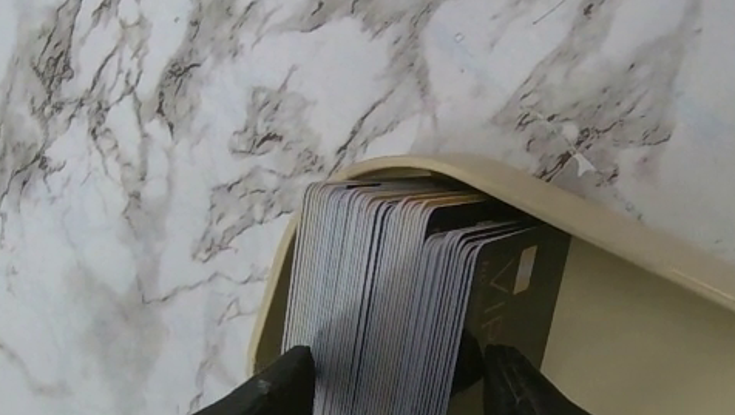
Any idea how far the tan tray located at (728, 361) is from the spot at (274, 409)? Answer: 120 millimeters
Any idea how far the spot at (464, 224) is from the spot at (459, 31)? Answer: 70 millimeters
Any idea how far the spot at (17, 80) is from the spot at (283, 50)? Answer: 119 millimeters
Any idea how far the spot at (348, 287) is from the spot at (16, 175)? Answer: 192 millimeters
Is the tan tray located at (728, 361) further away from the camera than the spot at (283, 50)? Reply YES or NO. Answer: NO
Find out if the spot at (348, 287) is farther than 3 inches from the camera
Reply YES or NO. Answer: YES
